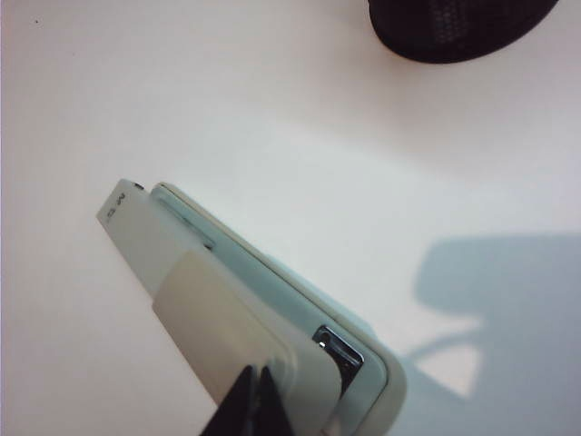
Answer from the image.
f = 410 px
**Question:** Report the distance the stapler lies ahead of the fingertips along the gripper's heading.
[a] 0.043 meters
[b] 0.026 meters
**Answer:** [b] 0.026 meters

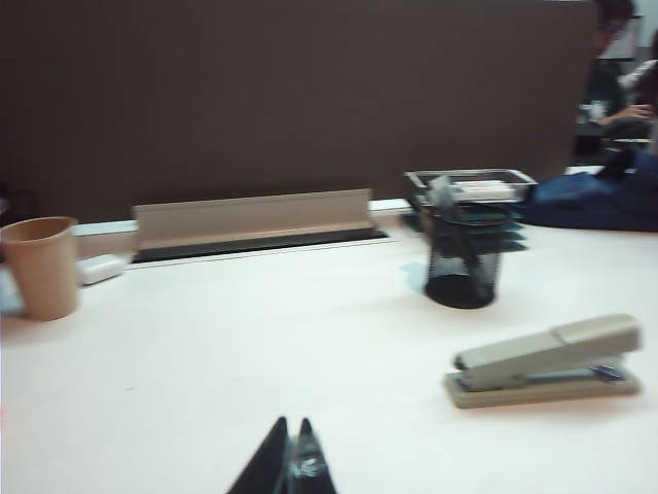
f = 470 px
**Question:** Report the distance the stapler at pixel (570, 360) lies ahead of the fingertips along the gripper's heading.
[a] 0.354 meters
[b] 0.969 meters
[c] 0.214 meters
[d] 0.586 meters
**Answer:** [c] 0.214 meters

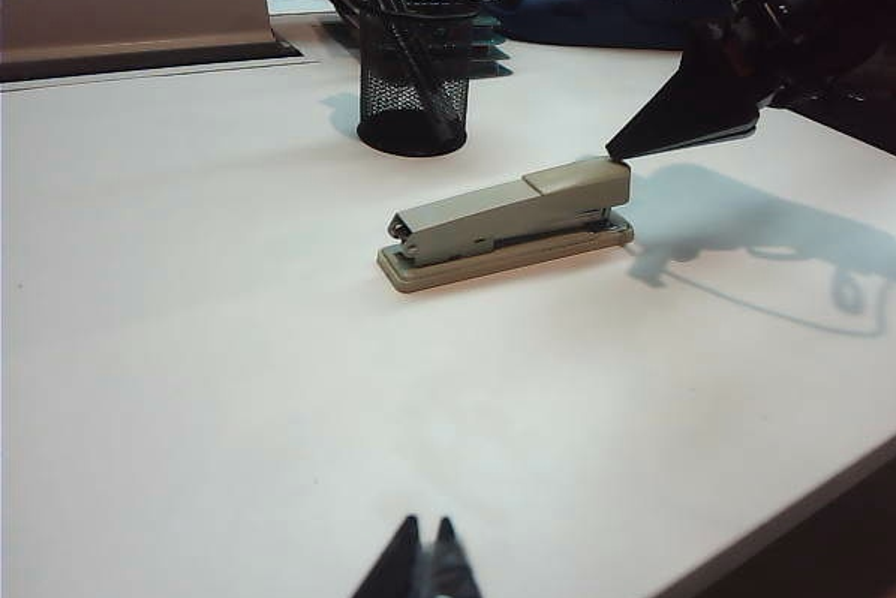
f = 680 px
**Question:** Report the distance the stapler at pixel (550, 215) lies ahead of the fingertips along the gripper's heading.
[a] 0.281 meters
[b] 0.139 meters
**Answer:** [a] 0.281 meters

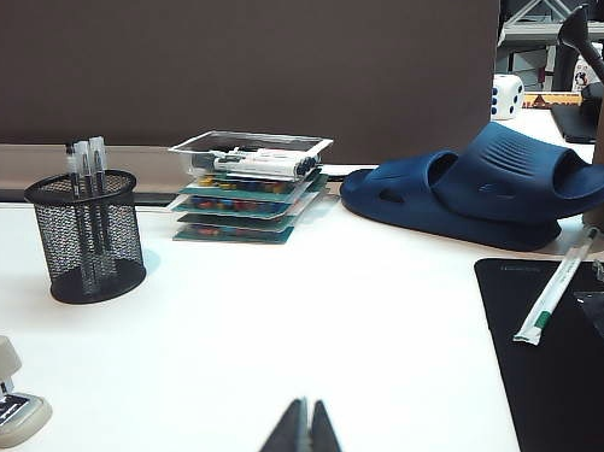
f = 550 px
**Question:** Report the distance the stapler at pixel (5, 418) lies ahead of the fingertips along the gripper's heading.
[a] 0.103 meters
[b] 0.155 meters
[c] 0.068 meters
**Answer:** [b] 0.155 meters

